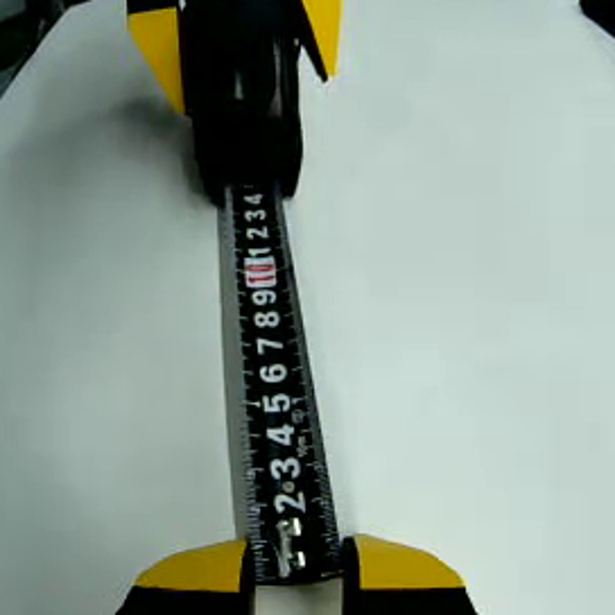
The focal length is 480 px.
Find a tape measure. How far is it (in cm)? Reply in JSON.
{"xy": [290, 525], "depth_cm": 11.8}
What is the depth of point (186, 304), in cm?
17.9
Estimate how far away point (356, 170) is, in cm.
22.3
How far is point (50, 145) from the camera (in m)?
0.250
